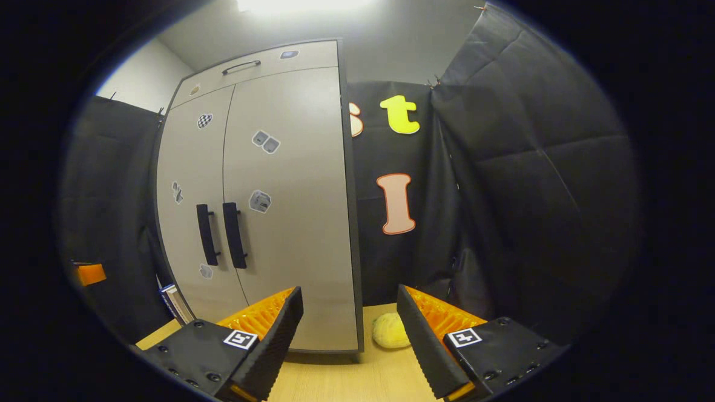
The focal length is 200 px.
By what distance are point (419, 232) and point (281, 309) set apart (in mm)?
871

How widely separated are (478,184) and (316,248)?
69.4cm

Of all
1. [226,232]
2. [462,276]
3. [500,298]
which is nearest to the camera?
[226,232]

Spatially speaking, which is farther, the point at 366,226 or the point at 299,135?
the point at 366,226

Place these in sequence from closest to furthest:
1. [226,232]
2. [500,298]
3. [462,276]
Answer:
[226,232], [500,298], [462,276]

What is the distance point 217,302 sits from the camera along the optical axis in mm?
324

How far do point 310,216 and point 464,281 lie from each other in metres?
0.839

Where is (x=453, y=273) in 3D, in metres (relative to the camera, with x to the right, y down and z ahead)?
(0.500, 0.418, 0.846)

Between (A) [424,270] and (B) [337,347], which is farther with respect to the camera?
(A) [424,270]

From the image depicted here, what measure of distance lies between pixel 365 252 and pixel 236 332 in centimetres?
84.7

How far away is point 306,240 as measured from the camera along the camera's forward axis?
338 mm

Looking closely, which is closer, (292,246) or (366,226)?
(292,246)

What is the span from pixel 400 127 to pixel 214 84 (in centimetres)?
83.0

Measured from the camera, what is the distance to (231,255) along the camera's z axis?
0.977ft

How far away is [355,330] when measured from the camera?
1.136 feet

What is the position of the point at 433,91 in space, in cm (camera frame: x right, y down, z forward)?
(43.2, -70.0, 86.5)

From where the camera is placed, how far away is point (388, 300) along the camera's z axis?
888mm

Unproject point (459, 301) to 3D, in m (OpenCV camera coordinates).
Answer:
(0.523, 0.565, 0.754)

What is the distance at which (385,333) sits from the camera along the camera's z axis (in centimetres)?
48.8

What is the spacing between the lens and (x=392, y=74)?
35.71 inches

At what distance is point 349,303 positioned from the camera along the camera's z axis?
344 millimetres

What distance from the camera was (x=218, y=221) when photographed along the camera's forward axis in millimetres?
326

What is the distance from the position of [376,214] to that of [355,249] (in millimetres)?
550
